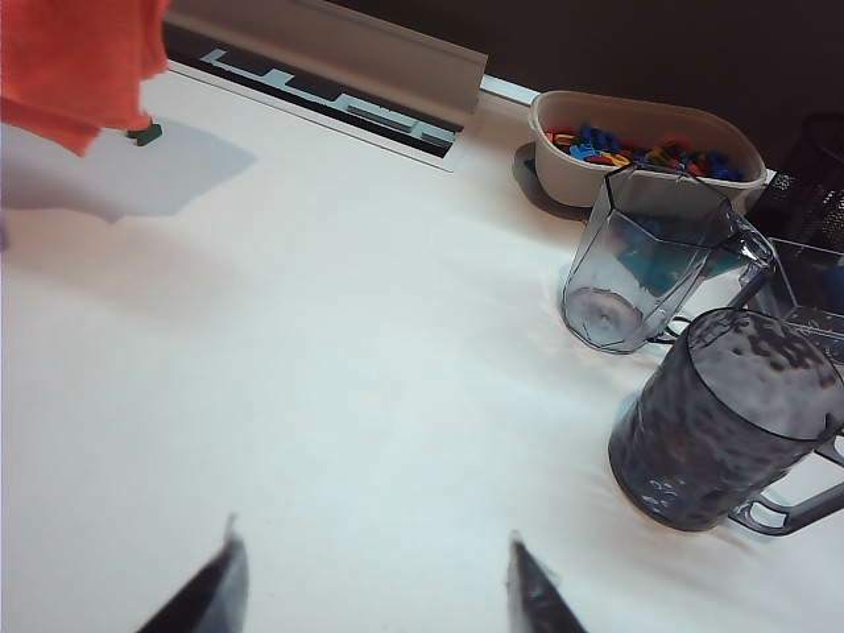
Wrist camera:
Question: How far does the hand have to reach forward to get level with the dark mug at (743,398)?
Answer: 196 millimeters

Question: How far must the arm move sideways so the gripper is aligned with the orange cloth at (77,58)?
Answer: Left 179 millimeters

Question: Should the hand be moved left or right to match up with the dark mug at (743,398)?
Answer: Right

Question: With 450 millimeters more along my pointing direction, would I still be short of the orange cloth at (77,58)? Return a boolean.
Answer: False

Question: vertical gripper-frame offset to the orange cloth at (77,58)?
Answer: Up 32 millimeters

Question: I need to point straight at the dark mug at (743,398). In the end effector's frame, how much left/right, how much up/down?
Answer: Right 175 millimeters, down 128 millimeters

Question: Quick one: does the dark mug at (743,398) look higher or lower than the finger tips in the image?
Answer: Higher

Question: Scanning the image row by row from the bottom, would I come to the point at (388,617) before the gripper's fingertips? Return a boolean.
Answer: True

